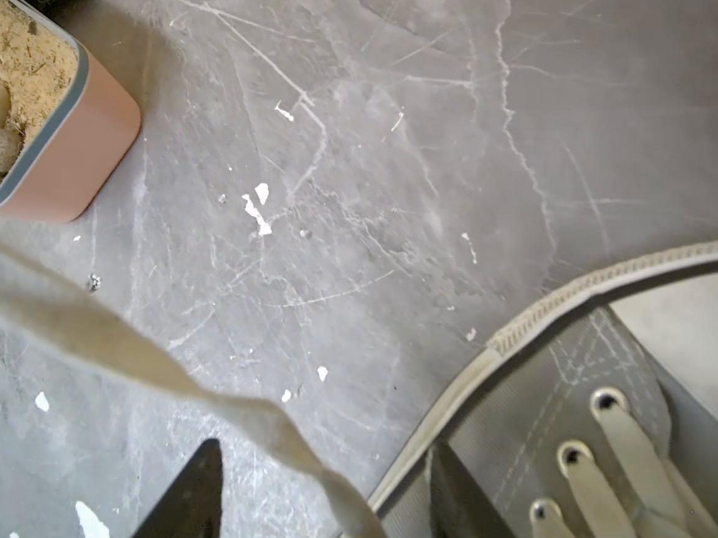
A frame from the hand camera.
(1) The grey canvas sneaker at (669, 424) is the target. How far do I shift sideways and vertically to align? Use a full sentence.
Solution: To aim the arm at the grey canvas sneaker at (669, 424), jog it 85 mm to the right and 1 mm up.
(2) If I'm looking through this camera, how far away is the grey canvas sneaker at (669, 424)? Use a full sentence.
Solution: The grey canvas sneaker at (669, 424) has a depth from the camera of 102 mm.
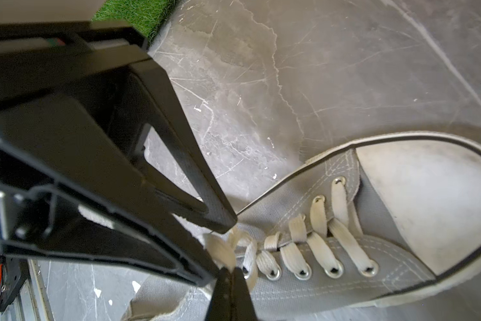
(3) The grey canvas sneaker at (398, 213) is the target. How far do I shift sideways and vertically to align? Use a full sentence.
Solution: To aim the arm at the grey canvas sneaker at (398, 213), jog it 88 mm to the right and 11 mm up.
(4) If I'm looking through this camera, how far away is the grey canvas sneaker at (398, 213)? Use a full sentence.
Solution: The grey canvas sneaker at (398, 213) has a depth from the camera of 113 mm.
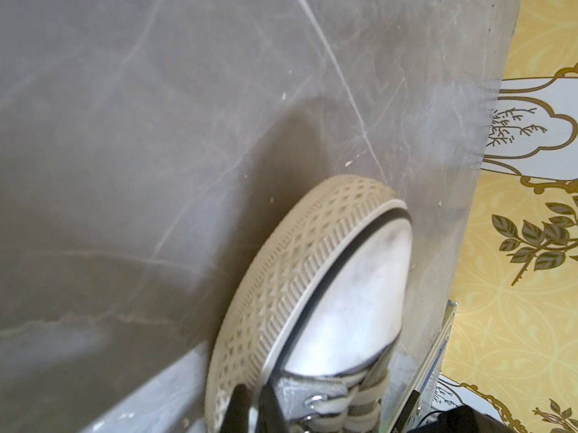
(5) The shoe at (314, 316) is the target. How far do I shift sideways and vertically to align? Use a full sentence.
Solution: To aim the arm at the shoe at (314, 316), jog it 19 mm to the right and 26 mm up.
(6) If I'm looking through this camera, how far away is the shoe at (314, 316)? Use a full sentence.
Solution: The shoe at (314, 316) has a depth from the camera of 90 mm.
